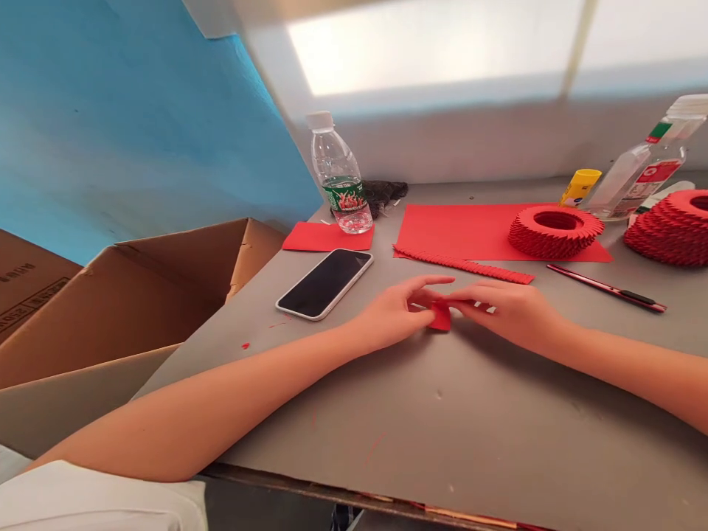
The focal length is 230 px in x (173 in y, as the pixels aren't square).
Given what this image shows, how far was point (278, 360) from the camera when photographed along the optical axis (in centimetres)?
19.6

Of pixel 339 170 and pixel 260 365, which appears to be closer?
pixel 260 365

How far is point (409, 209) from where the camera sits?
475mm

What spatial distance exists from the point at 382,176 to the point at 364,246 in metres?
0.28

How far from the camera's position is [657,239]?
0.773ft

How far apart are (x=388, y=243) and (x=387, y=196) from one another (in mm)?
187

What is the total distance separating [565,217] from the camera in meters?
0.29

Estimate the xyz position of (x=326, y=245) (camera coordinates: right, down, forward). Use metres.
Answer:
(-0.044, -0.045, 0.415)

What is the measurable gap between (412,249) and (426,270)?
5.7cm

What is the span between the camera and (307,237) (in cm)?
44.0

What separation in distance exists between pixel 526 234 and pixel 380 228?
24.7 cm

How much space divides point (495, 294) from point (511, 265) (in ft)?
0.53

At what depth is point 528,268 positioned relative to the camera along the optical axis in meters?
0.29

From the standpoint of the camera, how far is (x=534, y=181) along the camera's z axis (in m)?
0.45

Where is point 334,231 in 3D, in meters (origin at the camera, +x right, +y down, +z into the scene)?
(-0.035, -0.087, 0.459)

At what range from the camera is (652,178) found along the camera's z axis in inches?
9.92

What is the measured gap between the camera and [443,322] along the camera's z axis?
243 mm

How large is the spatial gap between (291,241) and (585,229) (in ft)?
1.46

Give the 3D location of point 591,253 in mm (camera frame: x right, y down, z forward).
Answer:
(337, -24, 274)
